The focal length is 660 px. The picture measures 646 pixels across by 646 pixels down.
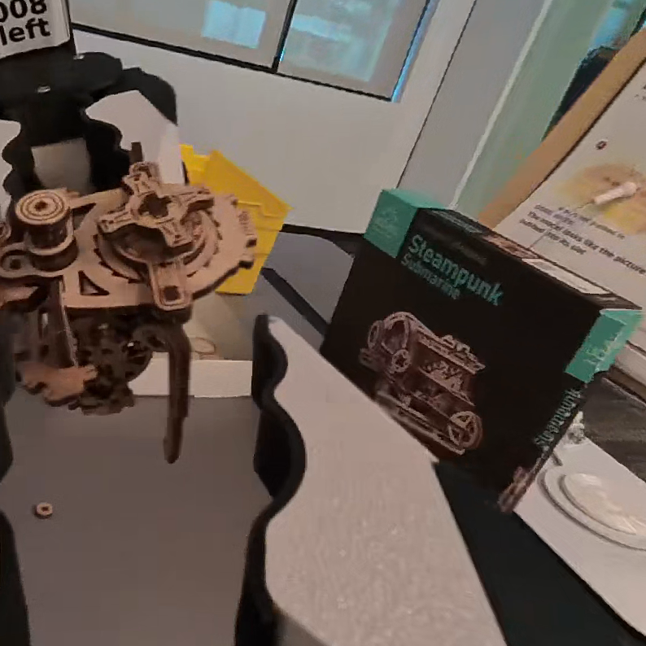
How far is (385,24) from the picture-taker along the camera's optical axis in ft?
11.52

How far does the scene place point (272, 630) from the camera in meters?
0.07

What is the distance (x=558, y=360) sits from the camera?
41.9 cm

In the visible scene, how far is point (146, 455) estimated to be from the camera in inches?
16.25

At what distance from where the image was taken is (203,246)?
0.531 feet

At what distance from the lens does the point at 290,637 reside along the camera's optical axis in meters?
0.07

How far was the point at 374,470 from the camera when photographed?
0.309 feet

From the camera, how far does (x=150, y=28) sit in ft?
9.46

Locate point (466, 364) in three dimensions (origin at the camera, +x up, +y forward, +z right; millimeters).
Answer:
(-29, 465, 83)

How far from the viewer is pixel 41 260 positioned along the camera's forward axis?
14.7 centimetres
